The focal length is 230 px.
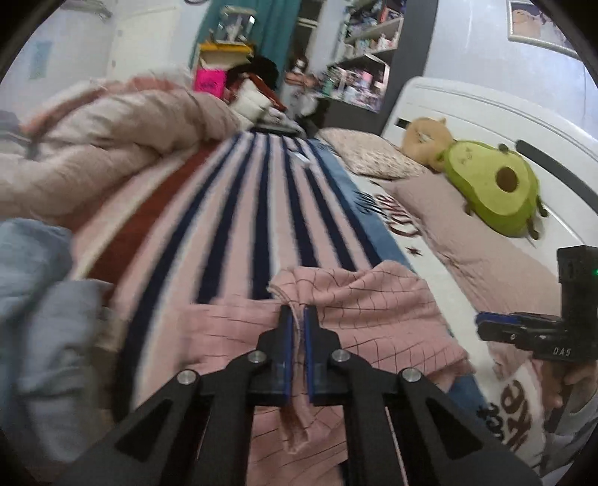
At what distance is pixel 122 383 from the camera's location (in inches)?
5.59

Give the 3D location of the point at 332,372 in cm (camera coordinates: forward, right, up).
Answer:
(7.4, 1.3, -4.4)

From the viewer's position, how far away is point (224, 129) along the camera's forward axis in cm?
79.8

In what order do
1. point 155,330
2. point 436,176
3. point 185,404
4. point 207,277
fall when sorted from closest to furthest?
point 185,404, point 155,330, point 207,277, point 436,176

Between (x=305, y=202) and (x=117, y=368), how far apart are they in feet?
1.595

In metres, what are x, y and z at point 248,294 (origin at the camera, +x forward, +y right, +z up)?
(0.278, -0.060, -0.054)

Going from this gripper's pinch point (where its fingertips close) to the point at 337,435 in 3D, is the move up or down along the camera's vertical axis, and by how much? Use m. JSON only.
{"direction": "down", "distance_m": 0.099}

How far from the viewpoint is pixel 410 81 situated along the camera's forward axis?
3.304 feet

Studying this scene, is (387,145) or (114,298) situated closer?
(114,298)

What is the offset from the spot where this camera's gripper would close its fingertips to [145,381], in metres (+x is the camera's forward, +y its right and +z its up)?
(0.024, -0.142, -0.087)

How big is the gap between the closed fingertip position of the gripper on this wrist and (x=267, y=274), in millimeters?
188

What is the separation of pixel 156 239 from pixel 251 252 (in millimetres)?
159

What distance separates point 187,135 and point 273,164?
0.313 metres

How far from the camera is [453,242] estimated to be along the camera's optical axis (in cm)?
43.0

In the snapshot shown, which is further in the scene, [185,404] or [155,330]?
[155,330]

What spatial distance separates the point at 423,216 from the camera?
0.533 meters

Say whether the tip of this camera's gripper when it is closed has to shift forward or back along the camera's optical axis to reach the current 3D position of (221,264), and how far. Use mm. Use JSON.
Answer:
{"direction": "forward", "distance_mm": 178}

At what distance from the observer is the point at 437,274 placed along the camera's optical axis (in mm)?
394

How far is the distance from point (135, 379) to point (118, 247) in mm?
217

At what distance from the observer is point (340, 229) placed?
46.0 centimetres

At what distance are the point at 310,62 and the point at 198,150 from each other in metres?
2.453

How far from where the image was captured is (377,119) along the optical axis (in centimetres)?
124.2

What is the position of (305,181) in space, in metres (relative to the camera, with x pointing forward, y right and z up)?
(0.637, 0.026, 0.199)

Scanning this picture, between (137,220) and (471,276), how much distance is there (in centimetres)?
64.5

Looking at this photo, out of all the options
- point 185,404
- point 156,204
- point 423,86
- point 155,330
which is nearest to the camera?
point 185,404

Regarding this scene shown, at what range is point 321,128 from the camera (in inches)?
50.88

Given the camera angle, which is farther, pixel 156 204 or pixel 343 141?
pixel 343 141
